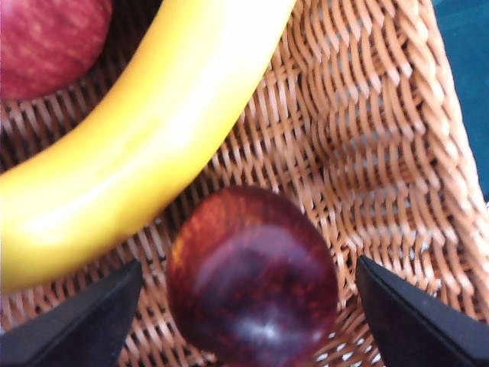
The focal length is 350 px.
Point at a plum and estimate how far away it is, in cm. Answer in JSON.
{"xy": [254, 277], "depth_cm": 10.0}
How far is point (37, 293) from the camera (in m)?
0.144
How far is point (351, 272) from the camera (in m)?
0.169
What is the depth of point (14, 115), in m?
0.144
